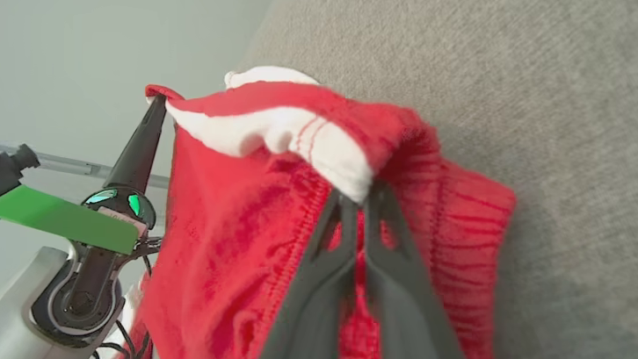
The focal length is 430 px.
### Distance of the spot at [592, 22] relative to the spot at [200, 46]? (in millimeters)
About 764 millimeters, straight-line.

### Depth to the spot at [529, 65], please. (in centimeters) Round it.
That's 10 centimeters.

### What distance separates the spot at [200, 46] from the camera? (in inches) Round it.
The camera is 31 inches from the spot at [200, 46].

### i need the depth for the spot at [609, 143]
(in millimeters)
Close to 84 millimeters.

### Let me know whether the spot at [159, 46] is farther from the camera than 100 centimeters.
nope

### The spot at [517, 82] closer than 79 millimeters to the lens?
nope

